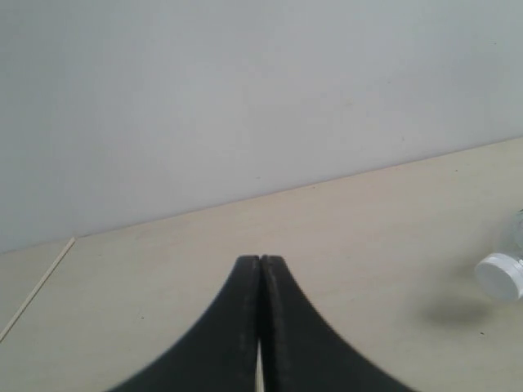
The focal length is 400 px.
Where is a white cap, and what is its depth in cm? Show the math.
Pixel: (500, 271)
Edges: (498, 253), (498, 299)
Apparent size = 299 - 253 = 46 px
Physical size ≈ 3.8 cm
Depth = focal length · physical size / apparent size = 400 · 3.8 / 46 = 33.0 cm
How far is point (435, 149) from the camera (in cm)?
67.5
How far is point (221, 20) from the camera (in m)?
0.562
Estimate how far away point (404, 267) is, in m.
0.440
